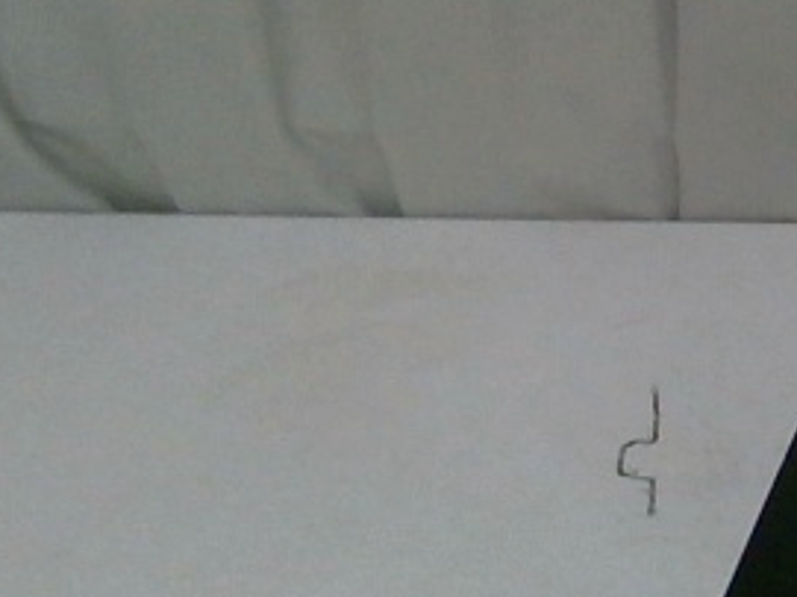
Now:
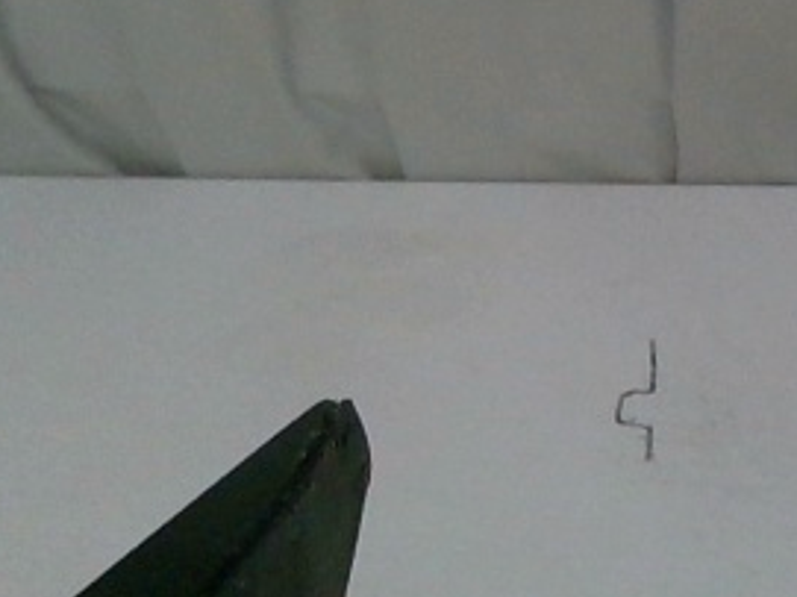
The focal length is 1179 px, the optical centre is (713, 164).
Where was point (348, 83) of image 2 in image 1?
[343, 119]
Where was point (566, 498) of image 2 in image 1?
[565, 555]
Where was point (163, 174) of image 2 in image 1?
[155, 211]
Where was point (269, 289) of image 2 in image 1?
[261, 331]
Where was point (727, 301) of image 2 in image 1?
[731, 344]
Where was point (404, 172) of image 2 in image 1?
[401, 208]
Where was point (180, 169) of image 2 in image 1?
[173, 205]
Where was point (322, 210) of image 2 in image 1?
[316, 247]
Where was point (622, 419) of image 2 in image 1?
[623, 470]
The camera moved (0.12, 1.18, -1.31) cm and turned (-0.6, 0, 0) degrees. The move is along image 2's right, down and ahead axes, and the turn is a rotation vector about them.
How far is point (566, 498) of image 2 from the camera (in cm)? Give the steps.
Match in image 1: (565, 555)
Lens distortion: small
Without the rotation = (565, 555) rotated by (0.6, 0, 0) degrees = (566, 541)
Disparity in y = 541 - 498 = 43 px
Pixels from centre = 541 - 164 = 377 px
Depth = (focal length × move down - pixels from centre × move ahead) / disparity = (1179 × 1.18 - 377 × (-1.31)) / 43 = (1391.22 - (-493.87)) / 43 = 1885.09 / 43 = 43.8 cm
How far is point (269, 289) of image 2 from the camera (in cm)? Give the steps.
Match in image 1: (261, 331)
Lens distortion: small
Without the rotation = (261, 331) rotated by (0.6, 0, 0) degrees = (262, 318)
Disparity in y = 318 - 289 = 29 px
Pixels from centre = 318 - 164 = 154 px
Depth = (focal length × move down - pixels from centre × move ahead) / disparity = (1179 × 1.18 - 154 × (-1.31)) / 29 = (1391.22 - (-201.74)) / 29 = 1592.96 / 29 = 54.9 cm
